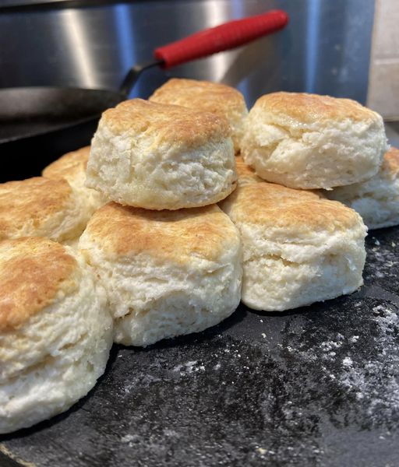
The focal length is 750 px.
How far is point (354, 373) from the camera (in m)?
0.309
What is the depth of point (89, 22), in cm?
62.3
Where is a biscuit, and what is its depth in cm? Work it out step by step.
Position in the image: (164, 269)
Edges: (81, 251), (240, 286)
Apparent span = √((240 - 81)² + (286 - 251)²) = 163 px
True span ≈ 7.0 cm
Depth = focal length × true span / apparent span = 750 × 7.0 / 163 = 32.2 cm
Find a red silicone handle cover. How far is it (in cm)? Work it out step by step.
Position in the image: (220, 38)
Edges: (157, 58), (287, 16)
Apparent span = √((287 - 157)² + (58 - 16)²) = 137 px
True span ≈ 10.5 cm
Depth = focal length × true span / apparent span = 750 × 10.5 / 137 = 57.5 cm
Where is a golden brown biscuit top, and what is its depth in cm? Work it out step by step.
Position in the image: (163, 232)
Edges: (86, 229), (236, 237)
Apparent span = √((236 - 86)² + (237 - 229)²) = 150 px
True span ≈ 6.6 cm
Depth = focal length × true span / apparent span = 750 × 6.6 / 150 = 33.0 cm
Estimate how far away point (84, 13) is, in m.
0.620
